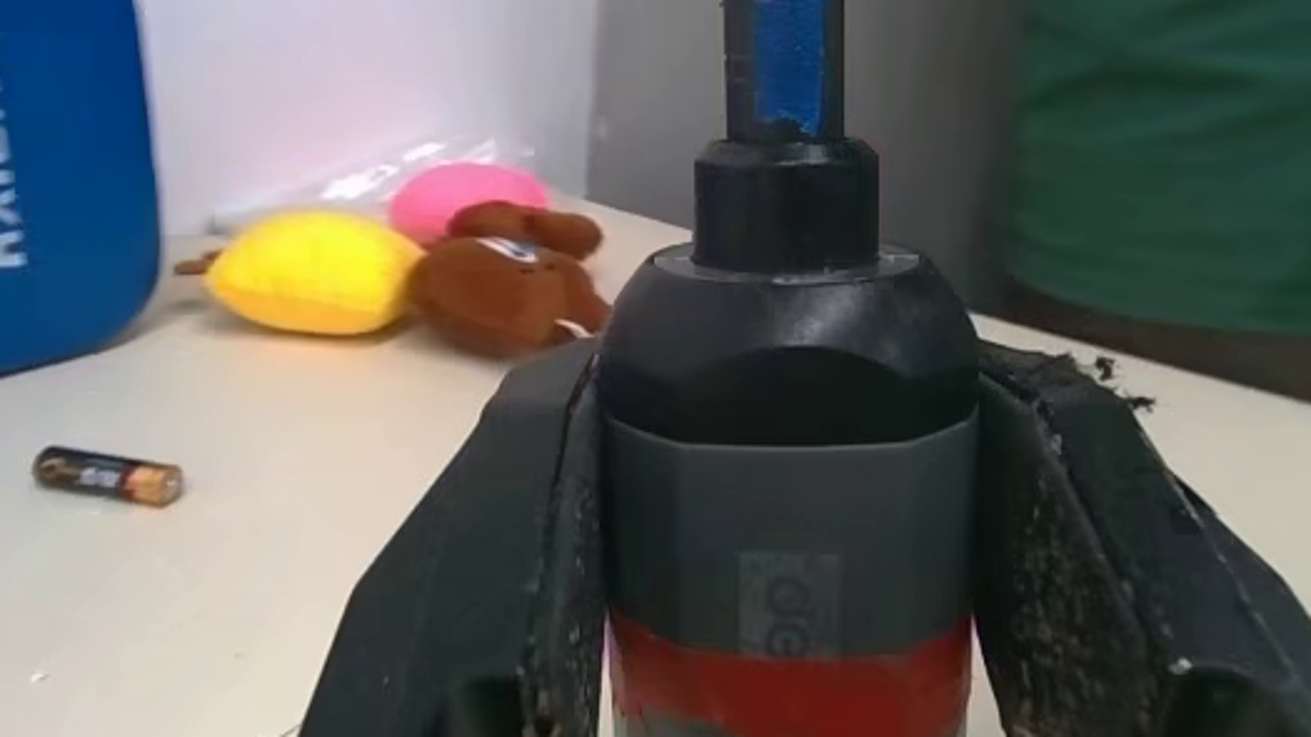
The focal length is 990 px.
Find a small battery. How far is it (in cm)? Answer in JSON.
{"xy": [108, 475], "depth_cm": 34.3}
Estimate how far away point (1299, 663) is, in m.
0.056
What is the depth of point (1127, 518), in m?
0.063
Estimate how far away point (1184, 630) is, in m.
0.057
